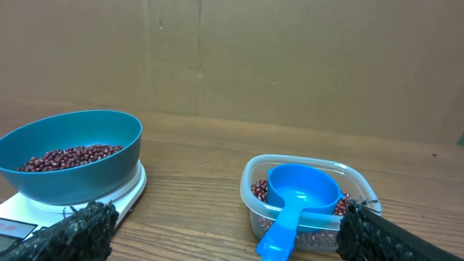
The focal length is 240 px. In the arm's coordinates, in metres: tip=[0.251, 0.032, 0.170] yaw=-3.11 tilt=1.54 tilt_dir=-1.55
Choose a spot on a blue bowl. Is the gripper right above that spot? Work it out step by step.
Blue bowl: at (69, 185)
Going straight down, the gripper lands: below the picture
Gap right in the picture ~ -0.168 m
Gap up in the picture ~ 0.128 m
Picture right, in the arm's axes = (cos(yaw), sin(yaw)) = (cos(-3.11), sin(-3.11)) = (-1.000, -0.032)
Picture up, in the arm's axes = (-sin(yaw), cos(yaw)) = (0.032, -1.000)
Move = gap right * picture right + gap up * picture up = -0.168 * (-1.000, -0.032) + 0.128 * (0.032, -1.000) = (0.172, -0.123) m
New position = tip + move = (0.251, 0.032) + (0.172, -0.123) = (0.423, -0.091) m
Distance to move = sqrt(0.172**2 + (-0.123)**2) = 0.211 m
Lined up (within 0.02 m)? 0.211 >= 0.02, so no
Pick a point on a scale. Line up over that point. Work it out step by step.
Scale: at (27, 216)
Going straight down, the gripper lands: below the picture
Gap right in the picture ~ -0.237 m
Gap up in the picture ~ 0.137 m
Picture right, in the arm's axes = (cos(yaw), sin(yaw)) = (cos(-3.11), sin(-3.11)) = (-1.000, -0.032)
Picture up, in the arm's axes = (-sin(yaw), cos(yaw)) = (0.032, -1.000)
Move = gap right * picture right + gap up * picture up = -0.237 * (-1.000, -0.032) + 0.137 * (0.032, -1.000) = (0.241, -0.129) m
New position = tip + move = (0.251, 0.032) + (0.241, -0.129) = (0.492, -0.097) m
Distance to move = sqrt(0.241**2 + (-0.129)**2) = 0.273 m
Lined up before moving (within 0.02 m)? 0.273 >= 0.02, so no
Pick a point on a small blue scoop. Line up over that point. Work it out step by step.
Small blue scoop: at (305, 188)
Going straight down, the gripper lands: below the picture
Gap right in the picture ~ 0.113 m
Gap up in the picture ~ 0.185 m
Picture right, in the arm's axes = (cos(yaw), sin(yaw)) = (cos(-3.11), sin(-3.11)) = (-1.000, -0.032)
Picture up, in the arm's axes = (-sin(yaw), cos(yaw)) = (0.032, -1.000)
Move = gap right * picture right + gap up * picture up = 0.113 * (-1.000, -0.032) + 0.185 * (0.032, -1.000) = (-0.107, -0.189) m
New position = tip + move = (0.251, 0.032) + (-0.107, -0.189) = (0.144, -0.157) m
Distance to move = sqrt((-0.107)**2 + (-0.189)**2) = 0.217 m
Lined up before moving (within 0.02 m)? 0.217 >= 0.02, so no
